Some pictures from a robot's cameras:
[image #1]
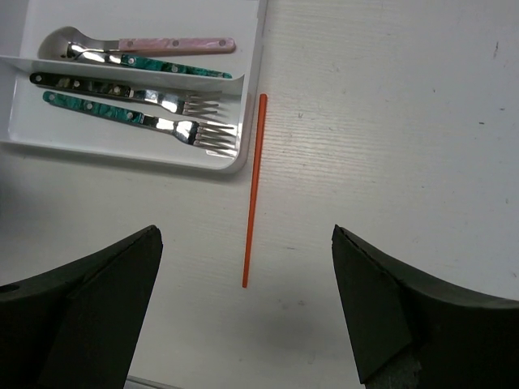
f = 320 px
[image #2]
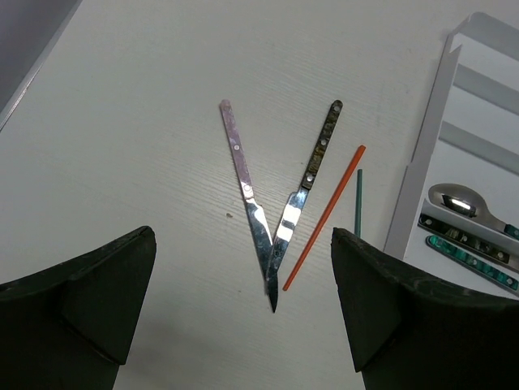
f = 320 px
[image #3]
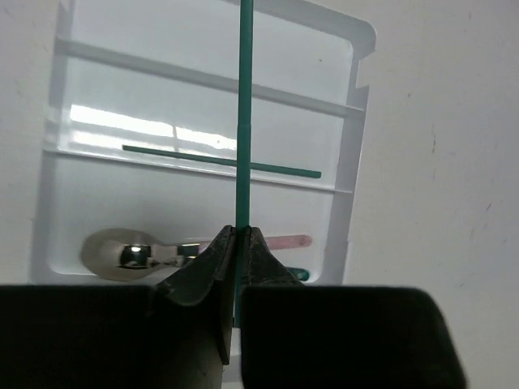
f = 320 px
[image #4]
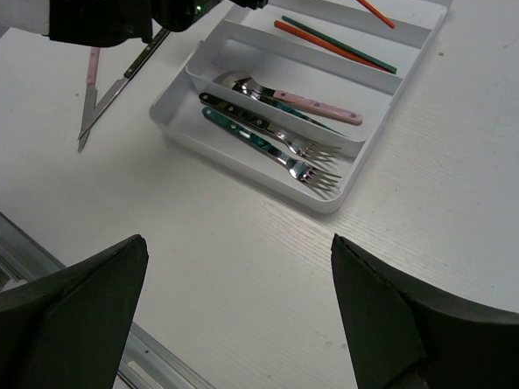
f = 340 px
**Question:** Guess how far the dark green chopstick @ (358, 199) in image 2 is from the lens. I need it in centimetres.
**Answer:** 36.3 cm

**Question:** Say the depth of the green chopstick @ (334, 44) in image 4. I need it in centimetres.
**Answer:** 47.3 cm

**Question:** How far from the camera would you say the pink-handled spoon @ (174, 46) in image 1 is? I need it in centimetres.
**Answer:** 30.9 cm

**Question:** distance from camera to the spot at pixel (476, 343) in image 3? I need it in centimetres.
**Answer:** 43.4 cm

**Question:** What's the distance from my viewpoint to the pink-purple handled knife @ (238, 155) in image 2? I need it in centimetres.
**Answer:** 35.0 cm

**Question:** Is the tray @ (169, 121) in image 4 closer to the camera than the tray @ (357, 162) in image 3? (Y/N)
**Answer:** N

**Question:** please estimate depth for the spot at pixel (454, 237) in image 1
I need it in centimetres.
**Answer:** 28.6 cm

